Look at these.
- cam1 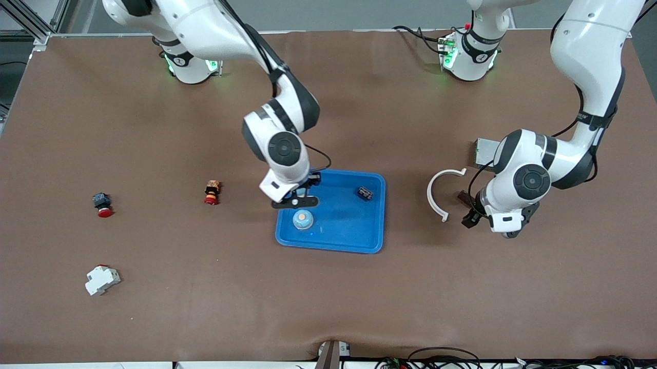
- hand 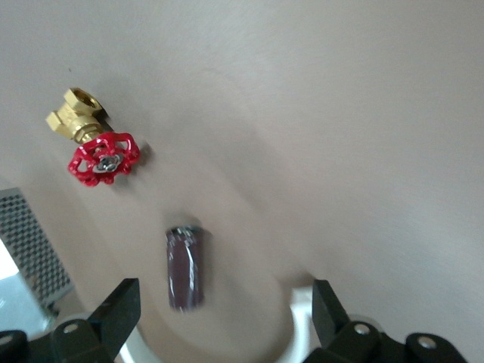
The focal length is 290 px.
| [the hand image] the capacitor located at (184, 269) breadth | 0.03 m. |
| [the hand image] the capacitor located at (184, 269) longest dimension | 0.07 m. |
